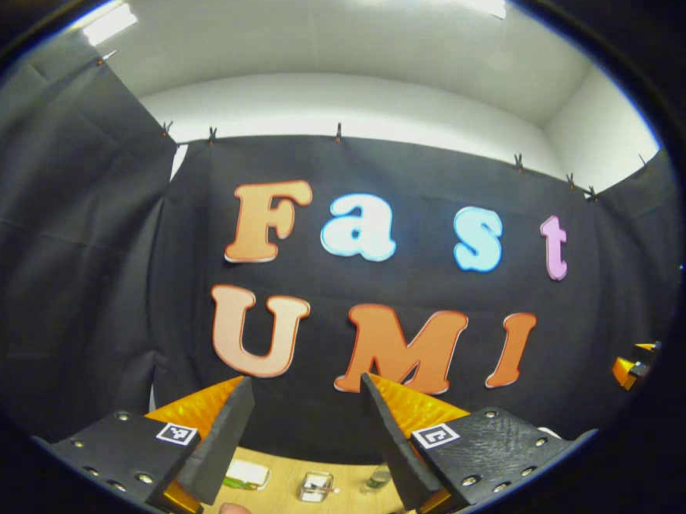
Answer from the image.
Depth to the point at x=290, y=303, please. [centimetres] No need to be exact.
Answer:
55 cm.
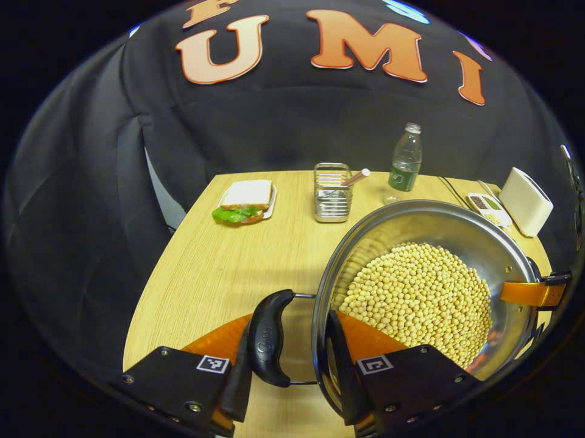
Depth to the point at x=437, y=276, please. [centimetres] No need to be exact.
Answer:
19 cm.
